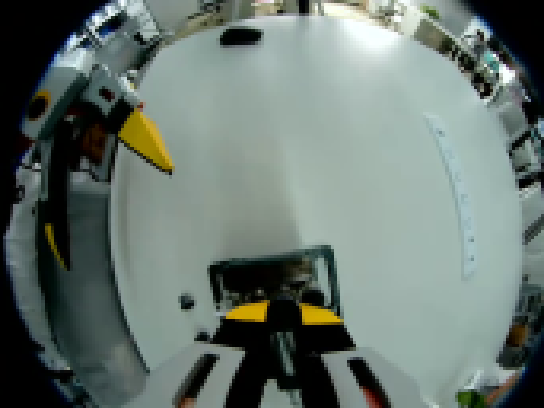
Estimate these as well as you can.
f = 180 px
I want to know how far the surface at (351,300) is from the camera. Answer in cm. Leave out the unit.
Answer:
18.0
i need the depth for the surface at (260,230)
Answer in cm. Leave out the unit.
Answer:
19.2
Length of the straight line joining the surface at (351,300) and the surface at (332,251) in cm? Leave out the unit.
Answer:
6.5
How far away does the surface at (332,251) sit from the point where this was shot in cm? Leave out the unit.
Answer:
18.3
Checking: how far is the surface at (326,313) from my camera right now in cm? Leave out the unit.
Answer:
8.8
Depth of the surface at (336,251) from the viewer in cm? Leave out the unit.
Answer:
18.8
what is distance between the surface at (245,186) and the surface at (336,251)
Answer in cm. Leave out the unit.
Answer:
12.3
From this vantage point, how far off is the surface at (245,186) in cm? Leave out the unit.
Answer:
19.8
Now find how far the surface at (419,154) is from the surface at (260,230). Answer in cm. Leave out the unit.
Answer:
25.5
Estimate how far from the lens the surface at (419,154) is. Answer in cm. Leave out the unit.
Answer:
20.0
